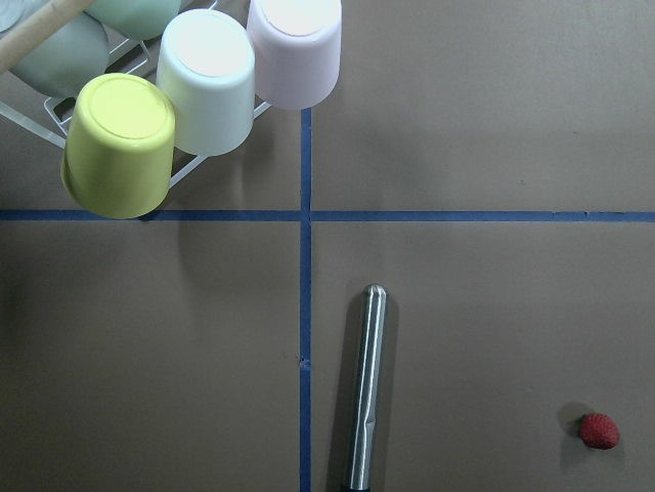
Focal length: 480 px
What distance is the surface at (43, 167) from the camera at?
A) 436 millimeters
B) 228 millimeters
A
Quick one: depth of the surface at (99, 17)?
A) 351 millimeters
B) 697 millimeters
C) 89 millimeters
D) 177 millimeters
A
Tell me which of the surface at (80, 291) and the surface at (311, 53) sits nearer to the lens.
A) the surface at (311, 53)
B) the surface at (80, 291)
A
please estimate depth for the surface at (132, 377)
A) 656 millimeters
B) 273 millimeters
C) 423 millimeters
C
